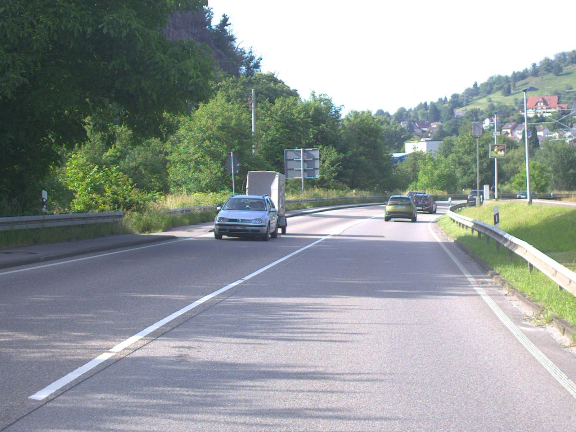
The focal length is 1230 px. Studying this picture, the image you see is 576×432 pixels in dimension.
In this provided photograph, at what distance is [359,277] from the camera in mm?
23526

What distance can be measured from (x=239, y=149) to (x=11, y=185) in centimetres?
4231

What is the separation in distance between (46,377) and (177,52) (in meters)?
25.6

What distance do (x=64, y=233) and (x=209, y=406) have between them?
22996 mm

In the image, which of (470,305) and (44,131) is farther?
(44,131)

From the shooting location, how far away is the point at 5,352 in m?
11.8

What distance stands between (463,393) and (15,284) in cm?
1168

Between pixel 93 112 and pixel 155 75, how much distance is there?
14.3 feet

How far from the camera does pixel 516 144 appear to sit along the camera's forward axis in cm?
6245

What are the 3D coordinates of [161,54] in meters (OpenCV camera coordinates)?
(-3.15, -3.99, 30.65)

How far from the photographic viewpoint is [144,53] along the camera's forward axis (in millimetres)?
30457

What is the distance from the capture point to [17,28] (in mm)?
27019

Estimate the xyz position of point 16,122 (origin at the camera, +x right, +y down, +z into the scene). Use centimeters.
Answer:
(-704, -241, 3205)

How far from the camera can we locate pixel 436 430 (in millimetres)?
8240

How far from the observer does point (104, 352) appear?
466 inches

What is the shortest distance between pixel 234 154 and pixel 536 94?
29.0m

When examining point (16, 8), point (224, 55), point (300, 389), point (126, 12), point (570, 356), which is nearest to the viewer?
point (300, 389)

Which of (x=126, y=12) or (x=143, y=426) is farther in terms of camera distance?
(x=126, y=12)

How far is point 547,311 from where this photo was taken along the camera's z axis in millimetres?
15718

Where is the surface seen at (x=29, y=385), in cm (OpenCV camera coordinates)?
(-205, 134, 982)

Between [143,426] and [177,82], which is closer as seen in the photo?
[143,426]

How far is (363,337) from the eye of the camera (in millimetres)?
13695

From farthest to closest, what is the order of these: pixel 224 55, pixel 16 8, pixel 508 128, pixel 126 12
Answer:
1. pixel 508 128
2. pixel 224 55
3. pixel 126 12
4. pixel 16 8
